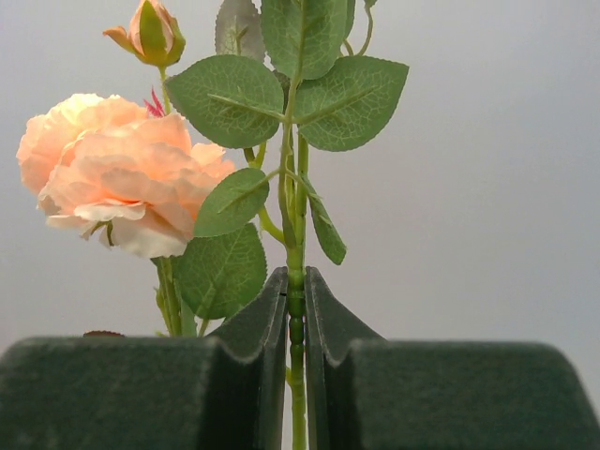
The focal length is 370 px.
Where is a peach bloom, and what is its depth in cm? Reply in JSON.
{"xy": [51, 140], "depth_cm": 17.6}
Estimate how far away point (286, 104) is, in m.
0.128
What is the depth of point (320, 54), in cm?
11.8
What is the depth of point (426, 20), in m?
0.433
